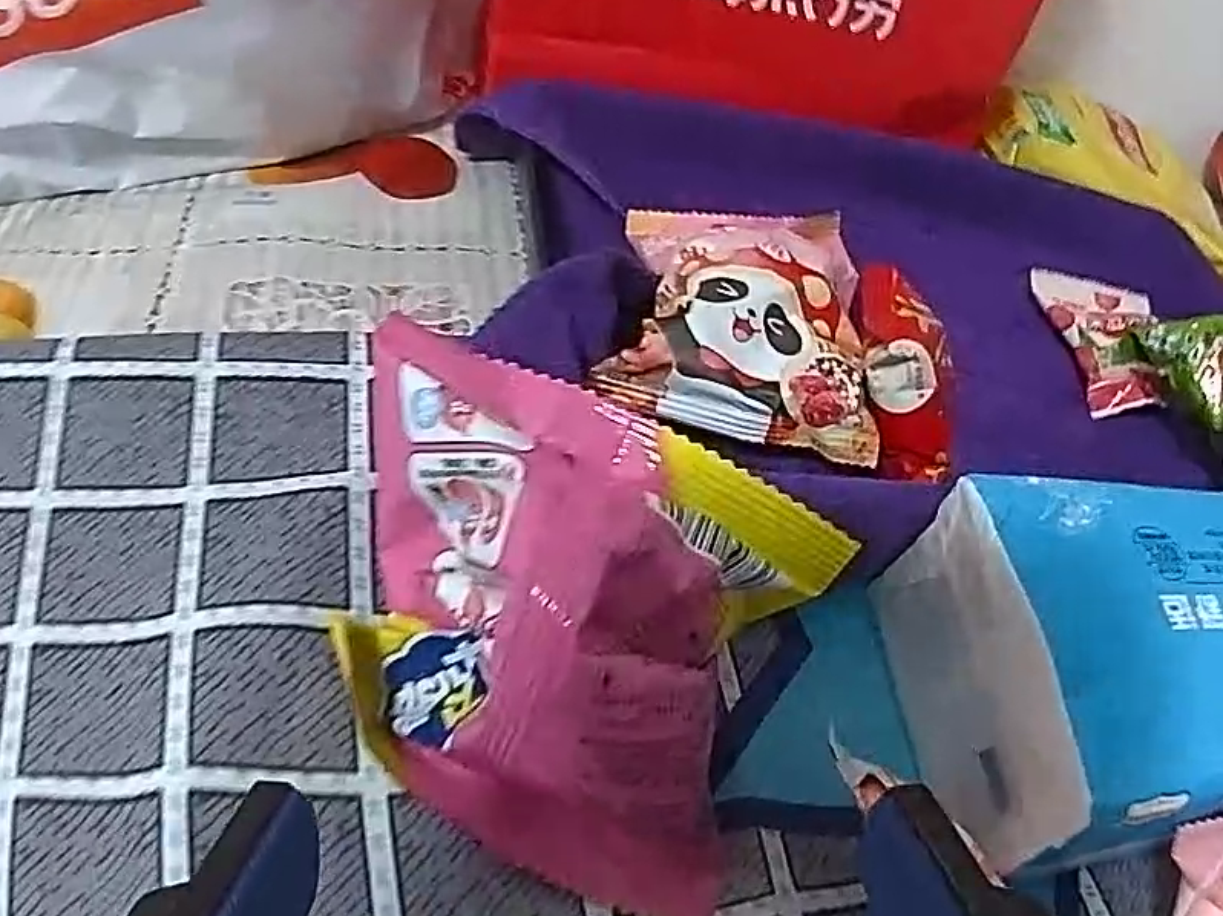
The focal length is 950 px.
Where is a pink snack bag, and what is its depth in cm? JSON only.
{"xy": [534, 696], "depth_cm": 15.9}
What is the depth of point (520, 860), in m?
0.18
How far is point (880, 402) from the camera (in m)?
0.25
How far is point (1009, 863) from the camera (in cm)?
18.2
